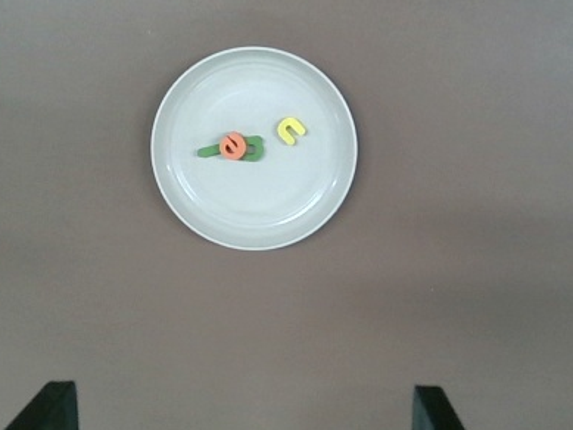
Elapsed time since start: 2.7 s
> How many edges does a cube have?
Twelve edges
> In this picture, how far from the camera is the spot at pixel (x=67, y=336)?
The depth is 0.629 m.
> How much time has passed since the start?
2.7 seconds have passed since the start.
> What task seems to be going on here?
Moving small letter-shaped pieces on or off a plate
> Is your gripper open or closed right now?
Your gripper is open, with its two jaws far apart.
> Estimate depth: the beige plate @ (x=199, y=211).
0.577 m or so.
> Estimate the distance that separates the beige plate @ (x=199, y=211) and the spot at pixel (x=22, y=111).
0.204 m
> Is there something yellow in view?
Yes, there is a small yellow piece in view.
